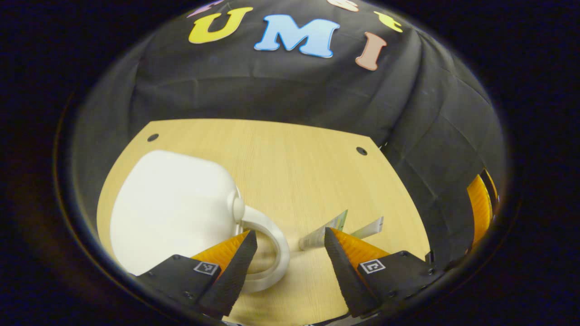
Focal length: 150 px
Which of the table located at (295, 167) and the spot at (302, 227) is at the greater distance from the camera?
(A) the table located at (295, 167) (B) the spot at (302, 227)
(A) the table located at (295, 167)
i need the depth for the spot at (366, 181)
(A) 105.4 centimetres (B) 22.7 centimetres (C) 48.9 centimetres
(C) 48.9 centimetres
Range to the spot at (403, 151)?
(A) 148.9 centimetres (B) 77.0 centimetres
(B) 77.0 centimetres
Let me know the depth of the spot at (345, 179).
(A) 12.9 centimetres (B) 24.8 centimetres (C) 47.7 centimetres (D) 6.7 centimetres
(C) 47.7 centimetres
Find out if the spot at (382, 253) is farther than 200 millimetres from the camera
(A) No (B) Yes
(A) No
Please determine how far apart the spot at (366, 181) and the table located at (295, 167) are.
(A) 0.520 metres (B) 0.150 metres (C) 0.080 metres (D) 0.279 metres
(D) 0.279 metres
